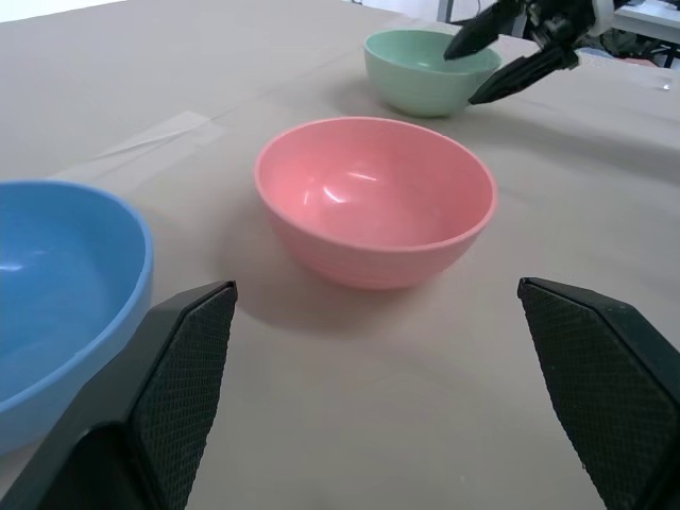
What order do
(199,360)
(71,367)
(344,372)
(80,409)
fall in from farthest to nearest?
(344,372), (71,367), (199,360), (80,409)

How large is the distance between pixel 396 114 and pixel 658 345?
39.2cm

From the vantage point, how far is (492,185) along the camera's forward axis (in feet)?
0.765

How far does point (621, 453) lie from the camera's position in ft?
0.220

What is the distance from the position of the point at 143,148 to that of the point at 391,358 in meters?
0.278

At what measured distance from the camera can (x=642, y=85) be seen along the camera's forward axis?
1.848 ft

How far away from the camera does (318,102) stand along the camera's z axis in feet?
1.433

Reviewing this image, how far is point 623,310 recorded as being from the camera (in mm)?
74

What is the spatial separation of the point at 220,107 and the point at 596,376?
415mm

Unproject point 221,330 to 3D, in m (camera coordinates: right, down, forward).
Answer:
(-0.026, 0.016, 0.092)

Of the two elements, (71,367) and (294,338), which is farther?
(294,338)

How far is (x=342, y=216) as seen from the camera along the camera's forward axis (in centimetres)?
27.8

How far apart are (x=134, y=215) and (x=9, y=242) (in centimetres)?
8.1

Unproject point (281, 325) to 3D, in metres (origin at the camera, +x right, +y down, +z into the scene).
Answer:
(-0.031, 0.036, 0.221)

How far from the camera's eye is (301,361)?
207 millimetres

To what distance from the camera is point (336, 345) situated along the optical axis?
0.215 metres

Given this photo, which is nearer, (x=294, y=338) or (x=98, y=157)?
(x=294, y=338)

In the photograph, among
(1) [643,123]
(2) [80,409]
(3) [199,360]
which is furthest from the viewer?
(1) [643,123]

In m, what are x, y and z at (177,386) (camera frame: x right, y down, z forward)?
(-0.026, 0.021, 0.068)

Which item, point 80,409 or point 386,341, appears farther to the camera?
point 386,341

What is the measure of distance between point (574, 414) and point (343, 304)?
0.533ft

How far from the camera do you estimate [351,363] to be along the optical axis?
0.208 meters
